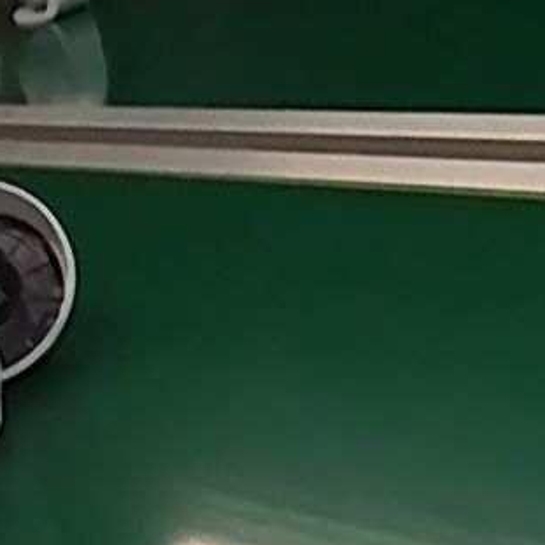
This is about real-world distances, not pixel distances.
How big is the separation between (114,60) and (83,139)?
0.42 meters

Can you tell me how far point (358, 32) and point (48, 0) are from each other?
53.1 cm

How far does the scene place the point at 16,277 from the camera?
0.63m

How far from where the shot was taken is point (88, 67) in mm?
1368

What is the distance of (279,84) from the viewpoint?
1611 millimetres

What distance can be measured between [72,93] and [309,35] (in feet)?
1.30

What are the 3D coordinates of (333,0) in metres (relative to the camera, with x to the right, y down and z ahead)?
(0.083, -0.371, 1.600)

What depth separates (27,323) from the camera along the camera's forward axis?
626 millimetres

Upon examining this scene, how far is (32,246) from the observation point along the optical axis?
638 millimetres

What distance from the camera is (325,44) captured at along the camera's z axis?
1.64 meters

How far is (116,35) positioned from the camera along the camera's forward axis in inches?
54.84

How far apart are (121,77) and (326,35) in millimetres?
348

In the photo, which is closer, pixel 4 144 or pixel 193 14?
pixel 4 144

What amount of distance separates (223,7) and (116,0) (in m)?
0.17

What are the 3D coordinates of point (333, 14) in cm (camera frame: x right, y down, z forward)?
(8.4, -35.6, 161.8)

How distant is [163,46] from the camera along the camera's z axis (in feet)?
4.77

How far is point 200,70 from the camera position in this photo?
1.52 m

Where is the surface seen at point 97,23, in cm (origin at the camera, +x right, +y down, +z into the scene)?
(-20.8, -29.3, 136.1)

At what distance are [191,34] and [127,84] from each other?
0.400ft
